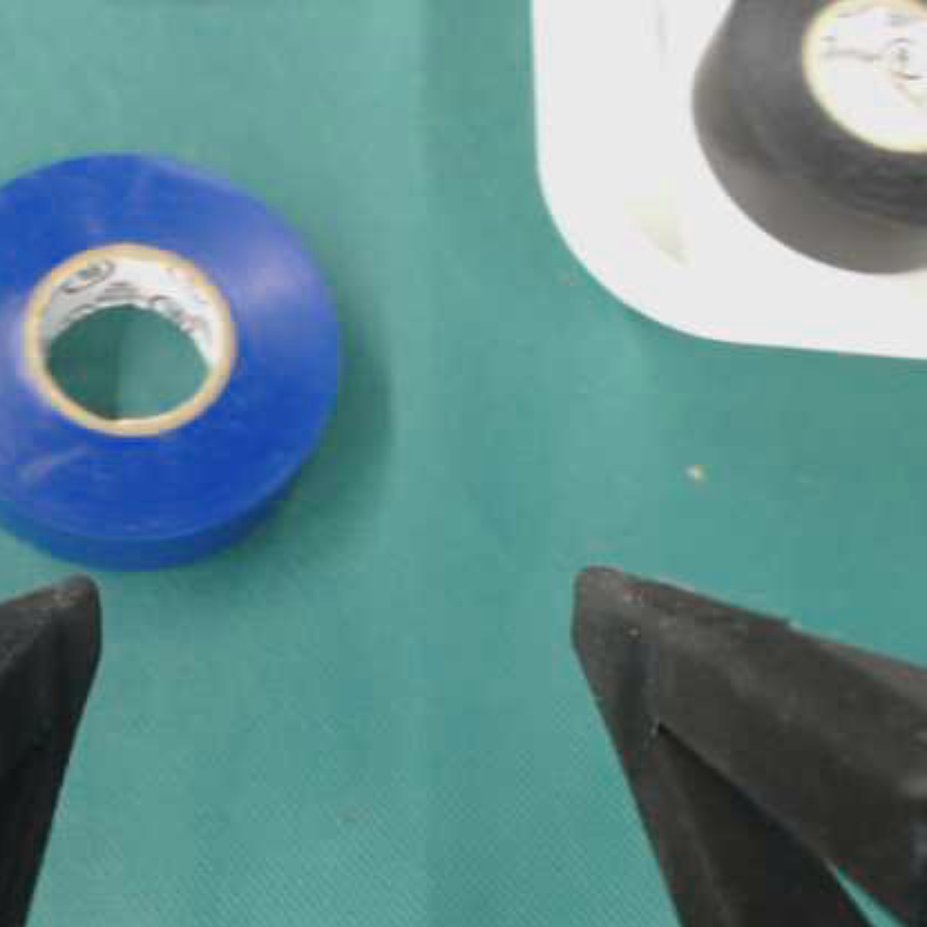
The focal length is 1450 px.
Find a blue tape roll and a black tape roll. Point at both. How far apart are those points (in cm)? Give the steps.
Blue tape roll: at (94, 233), depth ~ 26.2 cm
Black tape roll: at (834, 106), depth ~ 28.6 cm
Difference across the image ~ 14.7 cm
Depth difference = 28.6 - 26.2 = 2.4 cm
Distance = sqrt(difference across the image**2 + depth difference**2) = sqrt(14.7**2 + 2.4**2) = 14.9 cm
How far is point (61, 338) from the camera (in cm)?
27.5
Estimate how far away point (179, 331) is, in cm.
27.9
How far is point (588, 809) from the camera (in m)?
0.258
